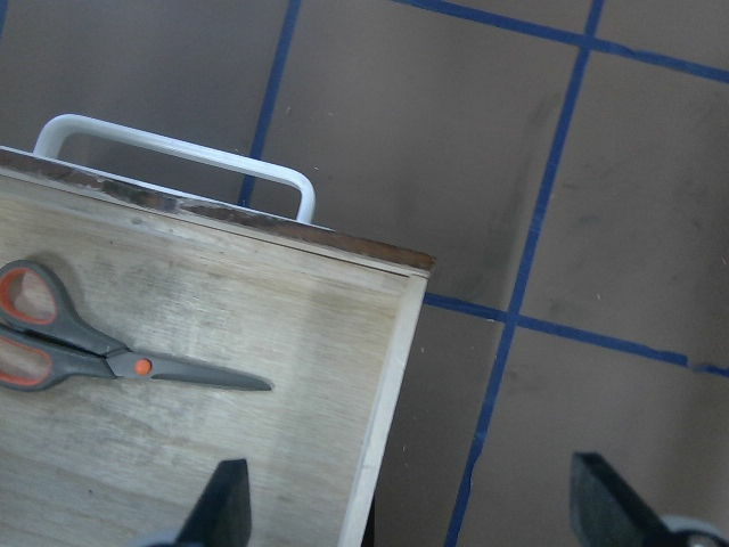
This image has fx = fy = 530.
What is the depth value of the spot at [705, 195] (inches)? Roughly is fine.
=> 17 in
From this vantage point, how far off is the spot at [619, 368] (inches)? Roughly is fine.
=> 18 in
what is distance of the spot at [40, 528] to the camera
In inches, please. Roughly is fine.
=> 13 in
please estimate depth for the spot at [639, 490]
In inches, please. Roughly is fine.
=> 18 in
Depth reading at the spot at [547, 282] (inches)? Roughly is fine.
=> 17 in
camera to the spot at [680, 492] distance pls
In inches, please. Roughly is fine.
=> 18 in
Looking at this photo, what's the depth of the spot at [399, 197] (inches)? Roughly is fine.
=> 17 in
